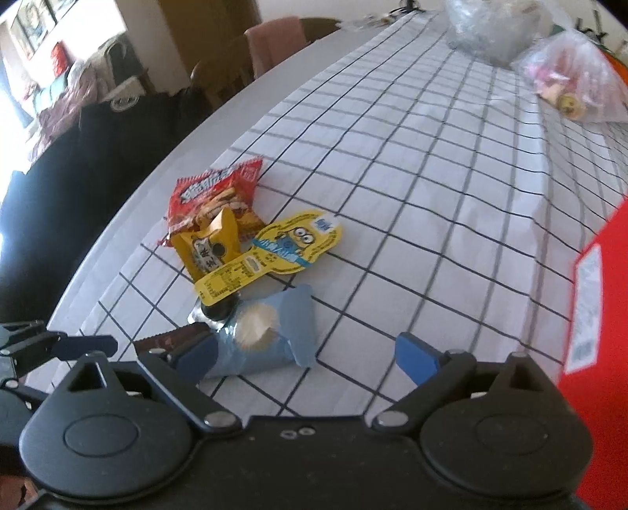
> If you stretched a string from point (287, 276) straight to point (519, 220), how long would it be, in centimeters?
Approx. 21.2 cm.
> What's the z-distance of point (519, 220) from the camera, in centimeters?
Approx. 21.0 cm.
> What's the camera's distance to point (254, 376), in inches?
Approx. 7.4 in.
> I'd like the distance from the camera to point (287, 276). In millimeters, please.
Approx. 223 mm.
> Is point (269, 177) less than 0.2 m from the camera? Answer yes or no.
No.
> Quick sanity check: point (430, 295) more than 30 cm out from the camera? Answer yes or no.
No.
